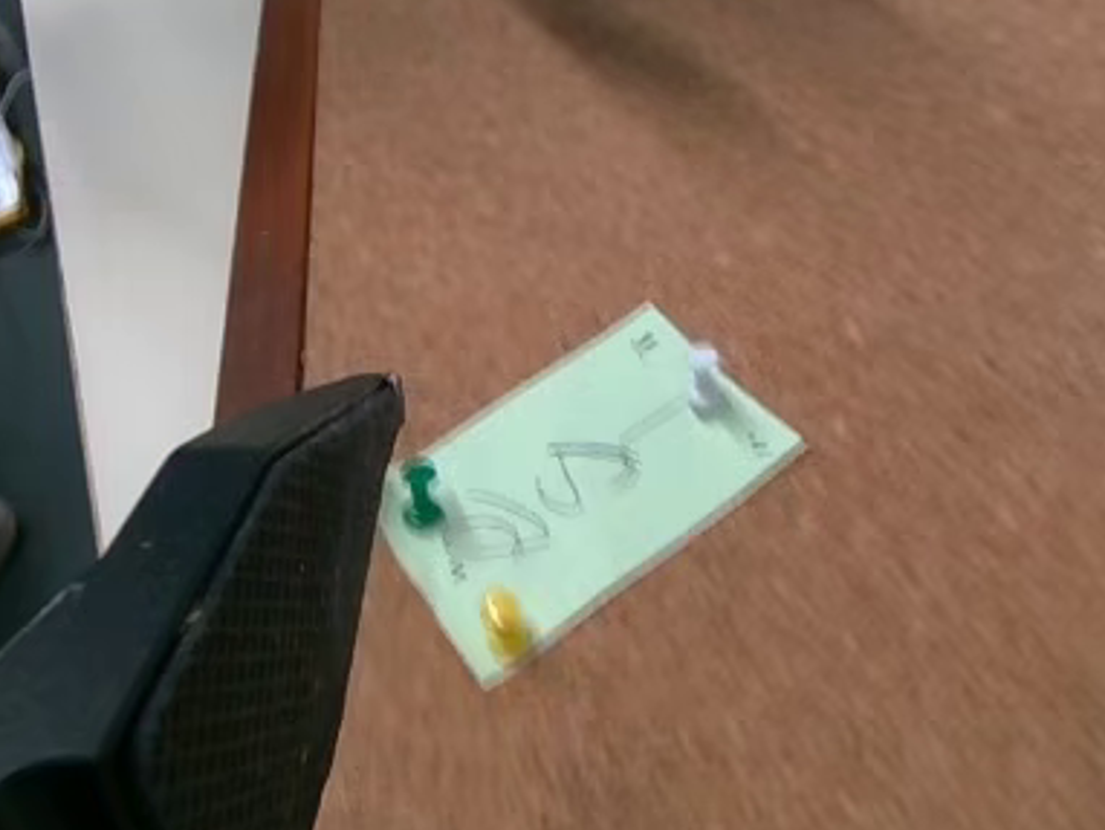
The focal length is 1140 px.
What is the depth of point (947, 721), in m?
0.182
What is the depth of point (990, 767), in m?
0.177
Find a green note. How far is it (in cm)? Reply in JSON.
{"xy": [582, 478], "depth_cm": 22.0}
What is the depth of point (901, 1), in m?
0.328
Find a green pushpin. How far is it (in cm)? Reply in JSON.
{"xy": [420, 475], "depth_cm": 21.3}
